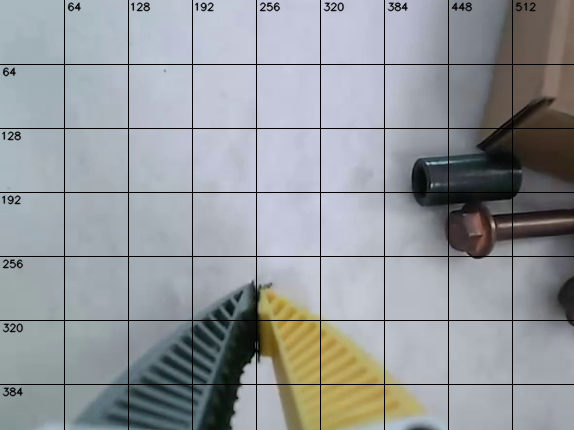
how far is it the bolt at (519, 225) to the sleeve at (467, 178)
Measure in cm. The bolt at (519, 225) and the sleeve at (467, 178) sit about 2.4cm from each other.
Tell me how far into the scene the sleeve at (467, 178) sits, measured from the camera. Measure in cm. From where the picture was taken, the sleeve at (467, 178) is about 15.6cm away.
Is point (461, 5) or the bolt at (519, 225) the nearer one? Comparing point (461, 5) with the bolt at (519, 225), the nearer to the camera is the bolt at (519, 225).
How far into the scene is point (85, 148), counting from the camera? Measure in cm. Measured from the camera, point (85, 148) is 16.9cm away.
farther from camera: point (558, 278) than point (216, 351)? Yes.
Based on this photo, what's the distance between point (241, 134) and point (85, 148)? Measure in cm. The real-world distance between point (241, 134) and point (85, 148) is approximately 6.0cm.
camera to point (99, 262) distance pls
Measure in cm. Point (99, 262) lies at roughly 15.8cm from the camera.
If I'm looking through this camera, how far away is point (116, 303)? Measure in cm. The image puts point (116, 303) at a depth of 15.5cm.
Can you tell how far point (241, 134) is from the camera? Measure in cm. The distance from the camera to point (241, 134) is 17.3cm.
